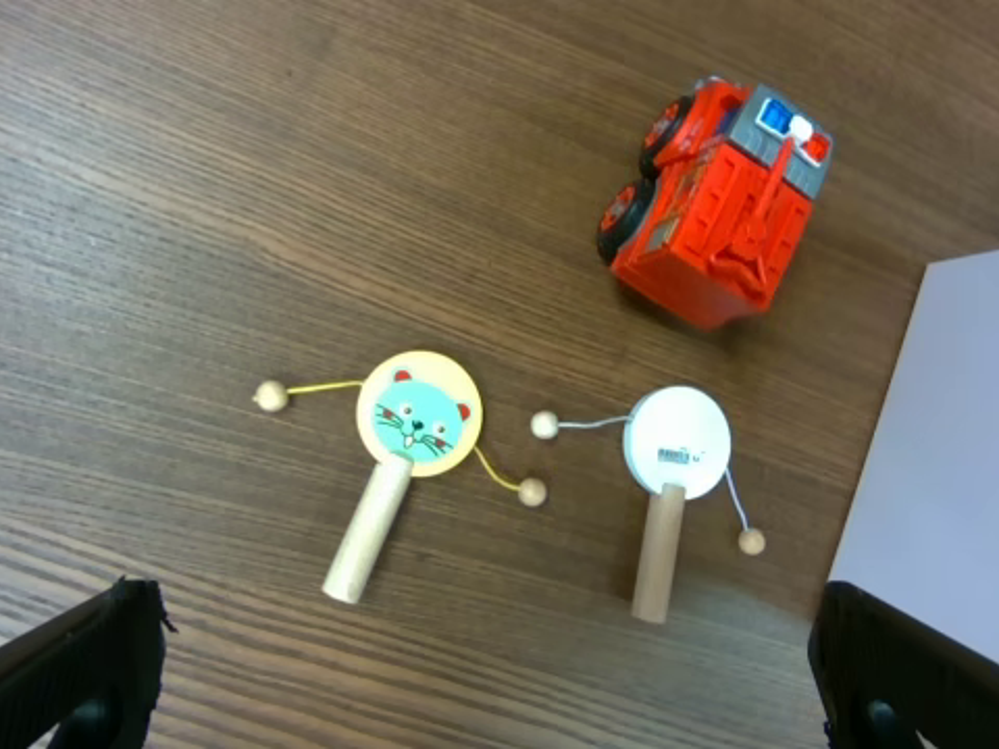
Which direction and how far sideways to align the fingertips with the toy truck?
A: 0.073 m to the left
B: 0.073 m to the right
B

Estimate the vertical offset, in the gripper's own frame, from the end-effector axis to the toy truck.
0.016 m up.

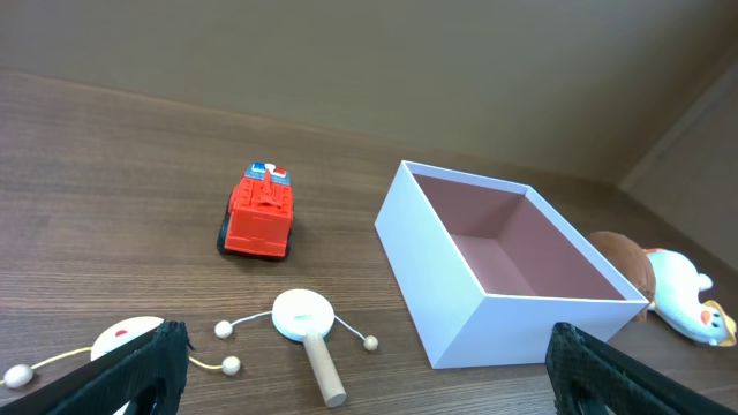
Which direction and how far sideways to align the fingertips with the toy truck?
A: 0.093 m to the right
B: 0.093 m to the left
B

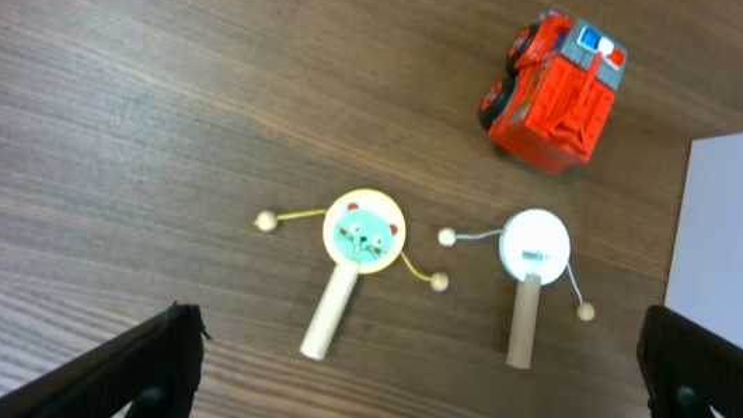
Which direction and how far sideways to align the fingertips with the toy truck?
A: 0.066 m to the right
B: 0.066 m to the left
A

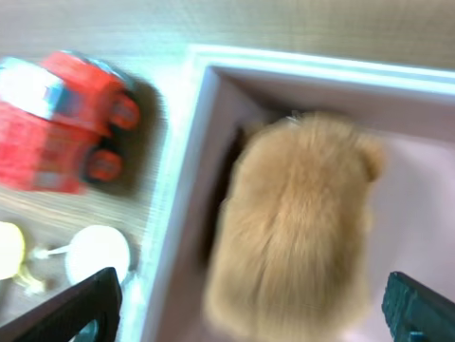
Which direction and how far sideways to align the fingertips with the toy truck?
A: 0.127 m to the right
B: 0.127 m to the left
B

